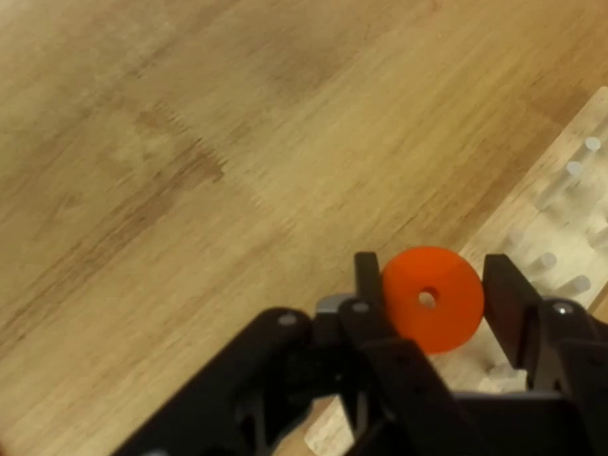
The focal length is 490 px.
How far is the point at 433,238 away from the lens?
0.222m

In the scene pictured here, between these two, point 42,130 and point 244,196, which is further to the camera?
point 42,130

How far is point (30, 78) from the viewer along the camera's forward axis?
0.274m

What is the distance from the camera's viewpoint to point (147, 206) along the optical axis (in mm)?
240

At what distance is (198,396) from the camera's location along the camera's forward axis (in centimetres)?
9.4

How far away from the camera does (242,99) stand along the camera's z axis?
0.259 meters

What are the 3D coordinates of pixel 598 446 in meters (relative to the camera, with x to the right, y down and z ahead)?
(0.044, 0.033, 0.070)

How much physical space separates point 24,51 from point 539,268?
0.939 ft

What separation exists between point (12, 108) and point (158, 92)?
0.076m

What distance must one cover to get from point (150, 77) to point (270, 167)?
0.086 meters

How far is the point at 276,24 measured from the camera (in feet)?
0.904

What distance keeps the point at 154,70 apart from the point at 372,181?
0.438ft

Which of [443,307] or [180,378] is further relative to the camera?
[180,378]

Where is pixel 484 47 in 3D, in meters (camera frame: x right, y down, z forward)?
(0.098, -0.098, 0.259)

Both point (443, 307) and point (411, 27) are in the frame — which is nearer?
point (443, 307)

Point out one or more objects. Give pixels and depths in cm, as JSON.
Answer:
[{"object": "orange disk", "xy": [439, 327], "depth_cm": 16.2}]

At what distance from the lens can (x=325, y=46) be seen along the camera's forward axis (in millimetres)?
267

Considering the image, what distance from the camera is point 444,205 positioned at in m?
0.227
